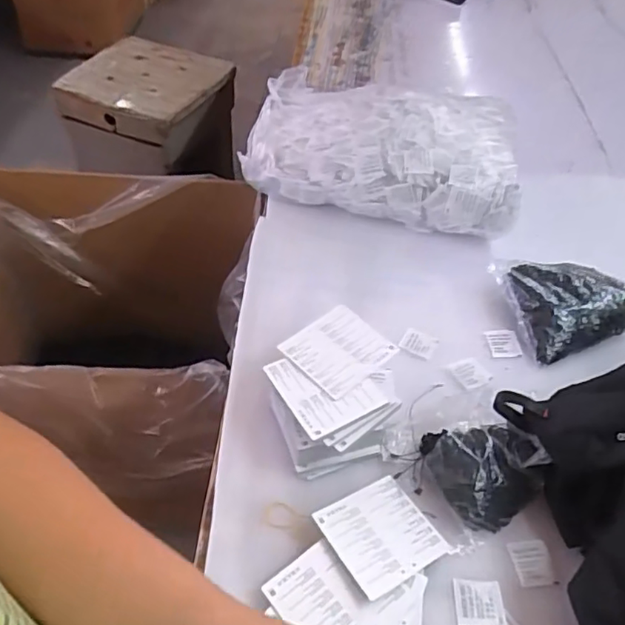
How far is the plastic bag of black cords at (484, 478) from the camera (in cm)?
56.3
